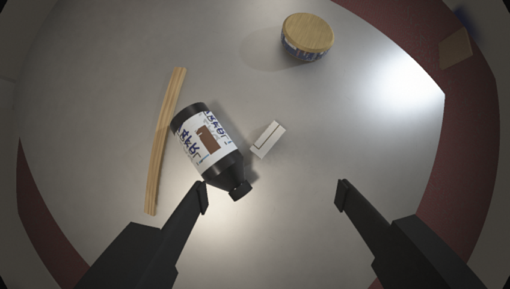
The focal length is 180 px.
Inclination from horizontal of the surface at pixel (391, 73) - 0 degrees
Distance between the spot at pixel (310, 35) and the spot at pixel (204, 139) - 21.6cm
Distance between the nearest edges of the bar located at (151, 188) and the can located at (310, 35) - 16.2cm
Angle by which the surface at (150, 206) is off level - 0 degrees
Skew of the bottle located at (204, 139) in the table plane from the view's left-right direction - 53 degrees
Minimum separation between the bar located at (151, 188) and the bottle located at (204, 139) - 2.5cm
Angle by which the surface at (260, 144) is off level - 0 degrees
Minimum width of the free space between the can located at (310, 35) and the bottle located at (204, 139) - 15.2cm
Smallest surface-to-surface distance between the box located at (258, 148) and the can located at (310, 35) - 11.3cm
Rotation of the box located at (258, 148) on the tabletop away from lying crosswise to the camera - 50 degrees
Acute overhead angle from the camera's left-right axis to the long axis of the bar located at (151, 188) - 78 degrees
